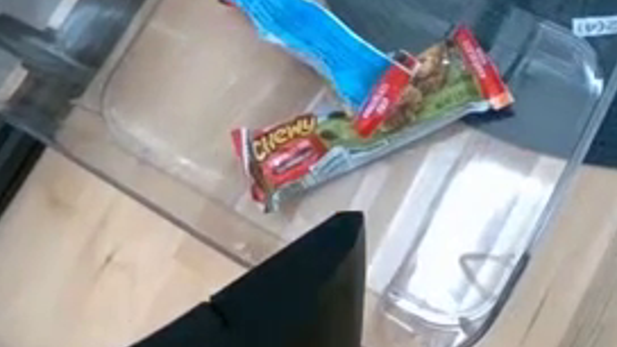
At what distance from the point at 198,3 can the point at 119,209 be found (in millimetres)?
112

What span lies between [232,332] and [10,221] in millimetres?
351

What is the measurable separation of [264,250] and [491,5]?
6.16 inches

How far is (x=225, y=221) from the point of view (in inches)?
14.10

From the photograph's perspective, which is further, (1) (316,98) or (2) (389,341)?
(1) (316,98)

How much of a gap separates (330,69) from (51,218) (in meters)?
0.165

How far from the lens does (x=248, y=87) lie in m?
0.371

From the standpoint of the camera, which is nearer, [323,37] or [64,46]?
[323,37]

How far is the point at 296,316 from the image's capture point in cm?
7.5

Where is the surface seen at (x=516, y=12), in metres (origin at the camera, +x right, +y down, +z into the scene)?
(0.098, -0.076, 0.335)

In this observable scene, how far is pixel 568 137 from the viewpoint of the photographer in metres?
0.315

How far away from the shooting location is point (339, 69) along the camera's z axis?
1.031ft

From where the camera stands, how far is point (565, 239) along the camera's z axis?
0.308m

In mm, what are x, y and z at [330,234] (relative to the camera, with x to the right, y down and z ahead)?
(3, 8, 97)

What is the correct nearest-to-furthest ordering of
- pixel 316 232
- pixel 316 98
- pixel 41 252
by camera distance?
pixel 316 232 < pixel 316 98 < pixel 41 252

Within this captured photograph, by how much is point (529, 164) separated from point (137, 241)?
188mm

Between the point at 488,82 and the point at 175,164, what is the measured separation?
0.157 m

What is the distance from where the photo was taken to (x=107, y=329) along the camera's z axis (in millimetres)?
364

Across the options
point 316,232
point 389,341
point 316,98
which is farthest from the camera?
point 316,98

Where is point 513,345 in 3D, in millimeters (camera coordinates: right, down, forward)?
(87, 73, 306)

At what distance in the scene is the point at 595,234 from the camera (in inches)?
11.97

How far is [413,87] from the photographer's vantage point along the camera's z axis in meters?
0.316

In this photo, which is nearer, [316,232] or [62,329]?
[316,232]
